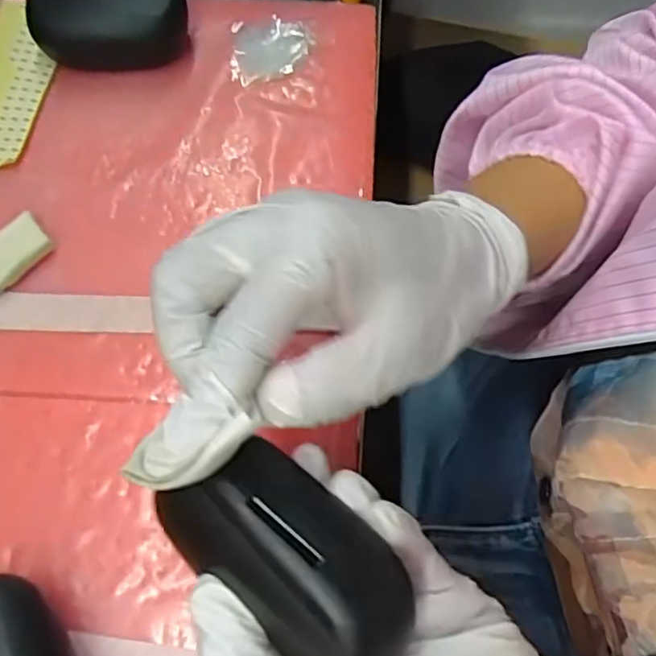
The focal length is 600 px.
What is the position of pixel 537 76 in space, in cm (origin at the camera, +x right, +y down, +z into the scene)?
(9.3, -11.2, 26.0)

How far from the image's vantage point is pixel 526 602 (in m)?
0.292

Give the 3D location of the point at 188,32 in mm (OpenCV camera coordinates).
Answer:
(-85, -180, 364)

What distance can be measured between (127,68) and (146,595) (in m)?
0.279

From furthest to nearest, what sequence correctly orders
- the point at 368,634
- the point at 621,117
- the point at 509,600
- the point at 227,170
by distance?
1. the point at 227,170
2. the point at 509,600
3. the point at 621,117
4. the point at 368,634

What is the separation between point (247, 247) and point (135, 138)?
0.190 metres

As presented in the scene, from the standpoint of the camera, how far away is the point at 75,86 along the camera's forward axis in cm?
34.5

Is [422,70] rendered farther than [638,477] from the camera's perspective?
Yes

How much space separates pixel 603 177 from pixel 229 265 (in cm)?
15.8

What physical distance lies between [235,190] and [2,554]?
0.200 metres

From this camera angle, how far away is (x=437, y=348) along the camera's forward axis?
18.1cm

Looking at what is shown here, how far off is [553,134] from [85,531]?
261mm

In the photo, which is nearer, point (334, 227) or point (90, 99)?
point (334, 227)

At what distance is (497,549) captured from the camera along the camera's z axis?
0.976 ft

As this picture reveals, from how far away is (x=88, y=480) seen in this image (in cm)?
26.7

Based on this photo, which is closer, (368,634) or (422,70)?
(368,634)

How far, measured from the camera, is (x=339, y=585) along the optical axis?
15.5cm

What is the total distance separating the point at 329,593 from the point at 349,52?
1.042 feet

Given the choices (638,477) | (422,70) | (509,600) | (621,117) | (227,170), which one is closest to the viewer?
(638,477)

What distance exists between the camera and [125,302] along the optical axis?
0.297 metres

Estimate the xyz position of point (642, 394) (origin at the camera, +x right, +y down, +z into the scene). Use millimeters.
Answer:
(102, 22, 193)

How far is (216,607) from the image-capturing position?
0.165 m

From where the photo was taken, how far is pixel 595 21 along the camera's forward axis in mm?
871
